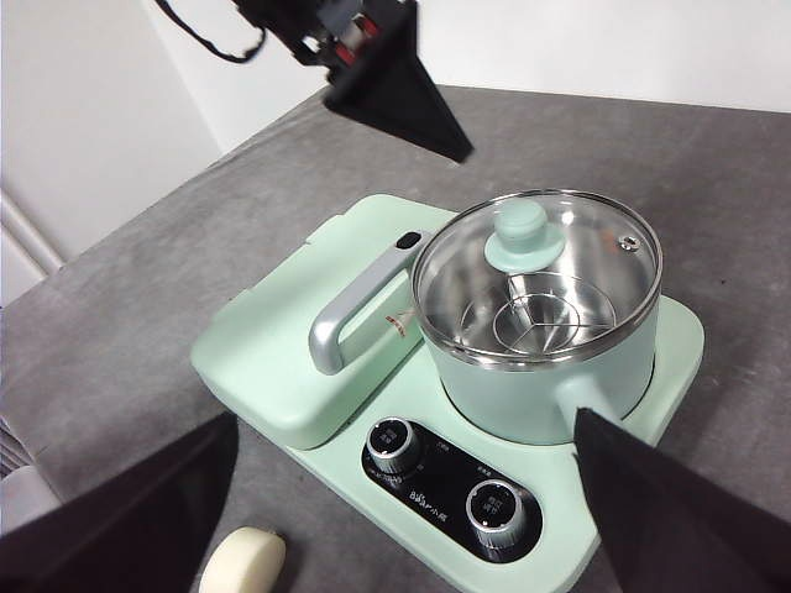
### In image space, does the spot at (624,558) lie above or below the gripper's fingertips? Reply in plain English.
The spot at (624,558) appears below the gripper's fingertips in the photo.

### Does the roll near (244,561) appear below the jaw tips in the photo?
Yes.

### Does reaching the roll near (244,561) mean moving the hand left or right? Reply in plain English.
The roll near (244,561)? left.

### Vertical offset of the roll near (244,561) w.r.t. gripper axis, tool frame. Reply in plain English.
Should be 9.1 inches down.

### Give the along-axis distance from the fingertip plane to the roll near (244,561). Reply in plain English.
About 7.2 inches, forward only.

